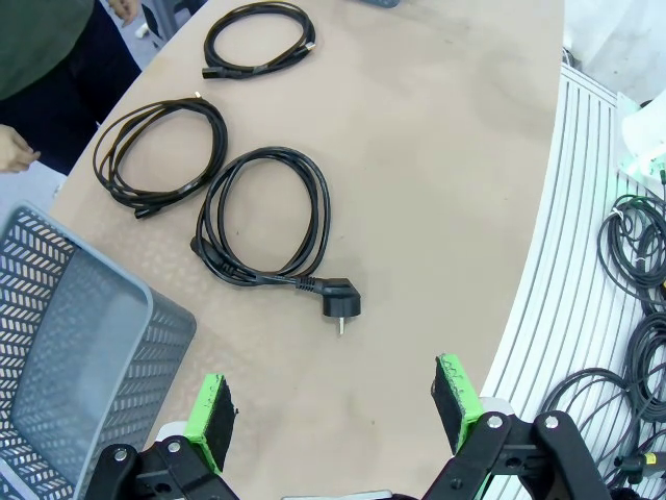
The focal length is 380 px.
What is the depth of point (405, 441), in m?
0.352
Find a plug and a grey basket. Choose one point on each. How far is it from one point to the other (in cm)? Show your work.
Plug: at (340, 304), depth ≈ 35.6 cm
Grey basket: at (94, 343), depth ≈ 37.3 cm
Offset in the image plane ≈ 29.3 cm
Depth offset = 37.3 - 35.6 = 1.7 cm
Distance = √(offset in the image plane² + depth offset²) = √(29.3² + 1.7²) = 29.3 cm
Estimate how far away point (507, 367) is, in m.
0.514
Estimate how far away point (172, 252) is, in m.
0.406
